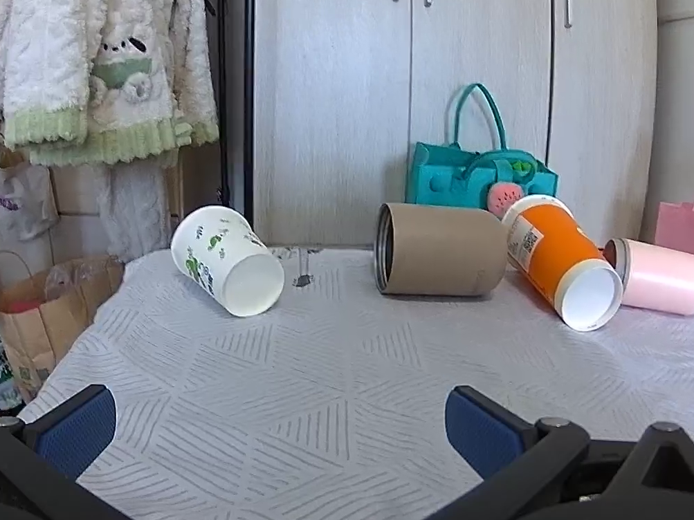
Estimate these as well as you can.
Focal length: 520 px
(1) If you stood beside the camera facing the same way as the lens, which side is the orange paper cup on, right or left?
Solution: right
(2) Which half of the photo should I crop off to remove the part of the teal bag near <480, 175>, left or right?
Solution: right
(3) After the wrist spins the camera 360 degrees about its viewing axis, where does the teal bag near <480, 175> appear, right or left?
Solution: right
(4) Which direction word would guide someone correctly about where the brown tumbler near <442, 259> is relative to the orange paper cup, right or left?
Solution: left
